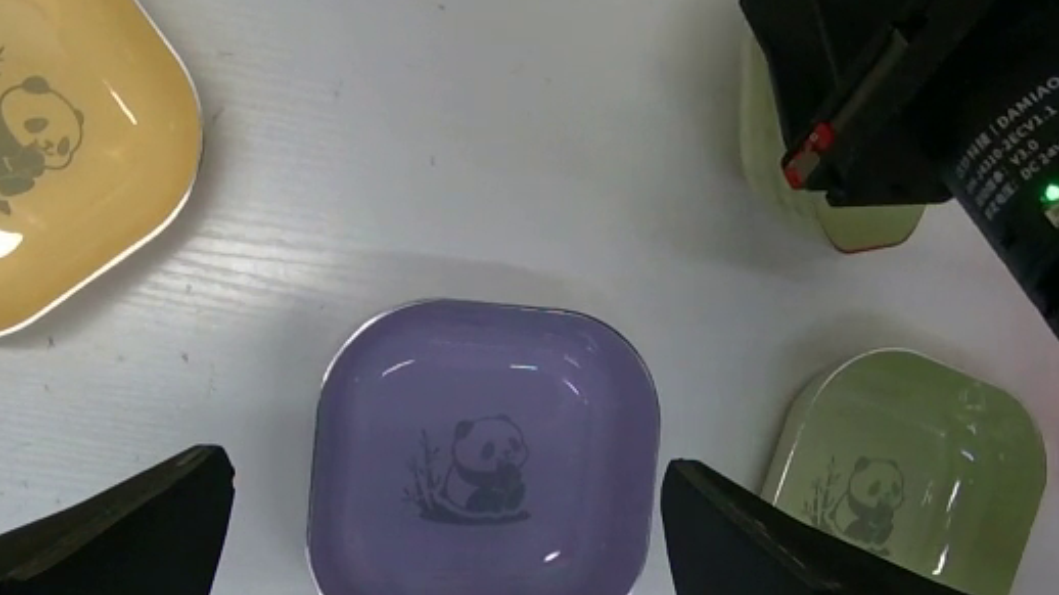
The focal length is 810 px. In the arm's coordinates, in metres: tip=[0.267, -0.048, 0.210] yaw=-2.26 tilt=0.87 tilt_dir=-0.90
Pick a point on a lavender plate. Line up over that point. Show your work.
Lavender plate: pixel (489, 432)
Spot straight below the gripper: (349, 401)
Gap right in the picture ≈ 0.062 m
Gap up in the picture ≈ -0.014 m
Picture right, in the arm's axes = (cos(yaw), sin(yaw)) = (cos(-2.26), sin(-2.26)) = (-0.636, -0.772)
Picture up, in the arm's axes = (-sin(yaw), cos(yaw)) = (0.772, -0.636)
Move = gap right × picture right + gap up × picture up = 0.062 × (-0.636, -0.772) + (-0.014) × (0.772, -0.636) = (-0.050, -0.039) m
Target = tip + move = (0.267, -0.048) + (-0.050, -0.039) = (0.217, -0.087) m
Length of the move = √((-0.050)² + (-0.039)²) = 0.063 m
Already lined up (within 0.02 m)? 0.063 ≥ 0.02, so no
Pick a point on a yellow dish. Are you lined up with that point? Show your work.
Yellow dish: pixel (13, 117)
Spot straight below the gripper: (349, 401)
Gap right in the picture ≈ -0.129 m
Gap up in the picture ≈ 0.109 m
Picture right, in the arm's axes = (cos(yaw), sin(yaw)) = (cos(-2.26), sin(-2.26)) = (-0.636, -0.772)
Picture up, in the arm's axes = (-sin(yaw), cos(yaw)) = (0.772, -0.636)
Move = gap right × picture right + gap up × picture up = -0.129 × (-0.636, -0.772) + 0.109 × (0.772, -0.636) = (0.166, 0.030) m
Target = tip + move = (0.267, -0.048) + (0.166, 0.030) = (0.433, -0.018) m
Length of the move = √(0.166² + 0.030²) = 0.169 m
Lined up (within 0.02 m)? 0.169 ≥ 0.02, so no
